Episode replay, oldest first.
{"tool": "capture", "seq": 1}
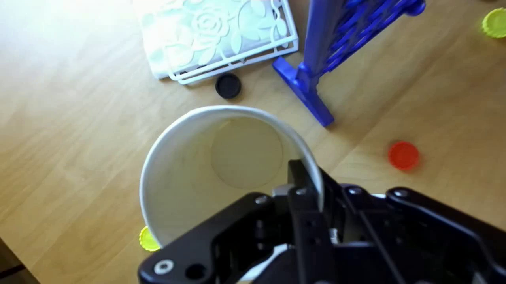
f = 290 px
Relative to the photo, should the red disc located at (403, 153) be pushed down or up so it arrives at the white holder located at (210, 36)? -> up
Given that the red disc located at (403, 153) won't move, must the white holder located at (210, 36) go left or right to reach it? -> right
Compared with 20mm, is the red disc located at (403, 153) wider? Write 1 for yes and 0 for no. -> 1
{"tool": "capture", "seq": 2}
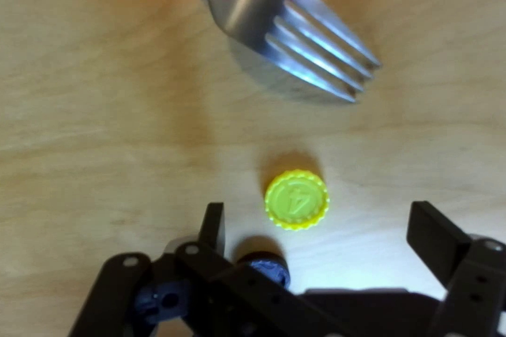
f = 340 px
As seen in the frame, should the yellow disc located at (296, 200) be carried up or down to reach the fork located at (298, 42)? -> up
